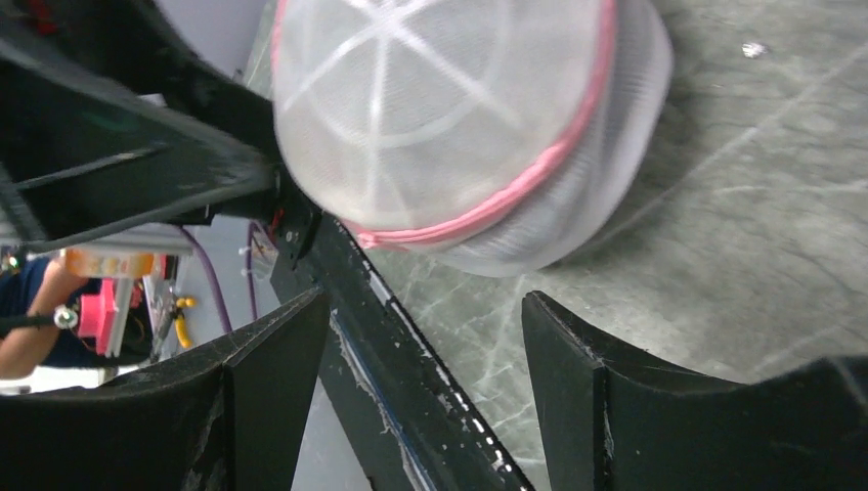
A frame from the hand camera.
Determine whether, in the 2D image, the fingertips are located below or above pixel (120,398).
above
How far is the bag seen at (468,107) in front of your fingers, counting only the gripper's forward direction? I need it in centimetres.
approximately 6 centimetres
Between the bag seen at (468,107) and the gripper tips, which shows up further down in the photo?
the gripper tips
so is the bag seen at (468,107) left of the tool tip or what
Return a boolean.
false
